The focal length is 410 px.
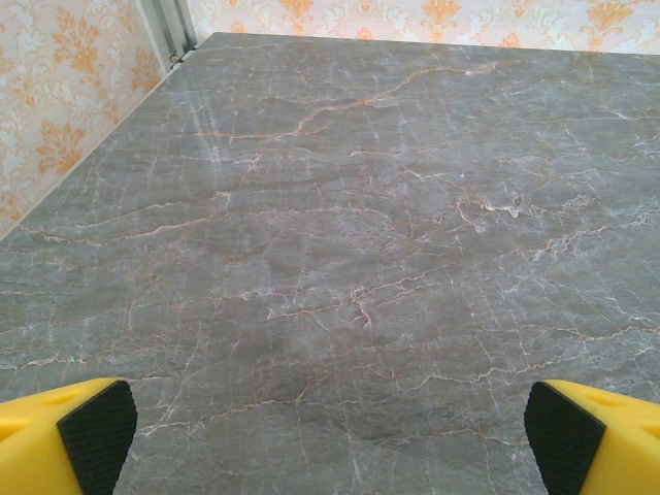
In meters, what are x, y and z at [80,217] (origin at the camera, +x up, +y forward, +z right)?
(0.020, 0.259, -0.157)

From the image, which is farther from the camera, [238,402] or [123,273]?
[123,273]

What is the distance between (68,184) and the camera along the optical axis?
28.2 centimetres

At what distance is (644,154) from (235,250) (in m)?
0.267

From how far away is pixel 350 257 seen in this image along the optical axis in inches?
8.75

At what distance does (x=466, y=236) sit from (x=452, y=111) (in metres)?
0.128

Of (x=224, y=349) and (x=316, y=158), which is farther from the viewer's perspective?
(x=316, y=158)

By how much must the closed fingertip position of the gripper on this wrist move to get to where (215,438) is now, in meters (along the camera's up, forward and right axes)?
(-0.043, 0.072, -0.046)

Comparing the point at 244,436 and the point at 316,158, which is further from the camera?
the point at 316,158

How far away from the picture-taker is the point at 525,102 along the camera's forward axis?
1.014 ft

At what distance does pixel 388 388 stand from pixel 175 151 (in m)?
0.228

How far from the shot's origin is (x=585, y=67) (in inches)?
13.30

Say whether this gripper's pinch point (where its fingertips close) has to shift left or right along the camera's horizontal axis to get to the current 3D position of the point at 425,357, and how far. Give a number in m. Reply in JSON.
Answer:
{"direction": "right", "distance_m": 0.044}

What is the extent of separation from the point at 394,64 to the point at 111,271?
0.289m

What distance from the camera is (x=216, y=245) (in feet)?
0.770

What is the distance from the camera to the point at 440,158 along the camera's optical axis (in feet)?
0.893

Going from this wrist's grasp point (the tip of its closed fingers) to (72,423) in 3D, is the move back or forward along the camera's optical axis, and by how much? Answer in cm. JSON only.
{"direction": "back", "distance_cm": 2.1}

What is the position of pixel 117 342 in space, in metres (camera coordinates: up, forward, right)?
(-0.046, 0.198, -0.102)

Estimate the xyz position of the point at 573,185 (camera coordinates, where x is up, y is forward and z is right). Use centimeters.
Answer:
(3.9, 24.7, 15.3)

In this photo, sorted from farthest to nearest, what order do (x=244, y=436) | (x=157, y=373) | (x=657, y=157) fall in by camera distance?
(x=657, y=157) > (x=157, y=373) > (x=244, y=436)

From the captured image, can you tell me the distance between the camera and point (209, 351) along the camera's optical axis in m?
0.191

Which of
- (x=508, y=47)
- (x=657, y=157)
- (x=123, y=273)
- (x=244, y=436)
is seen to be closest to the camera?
(x=244, y=436)

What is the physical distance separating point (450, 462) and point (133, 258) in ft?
0.631

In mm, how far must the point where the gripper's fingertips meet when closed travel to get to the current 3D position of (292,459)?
82

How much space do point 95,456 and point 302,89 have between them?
320 millimetres

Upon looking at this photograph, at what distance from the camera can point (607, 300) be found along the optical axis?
0.194m

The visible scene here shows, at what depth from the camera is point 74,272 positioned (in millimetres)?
229
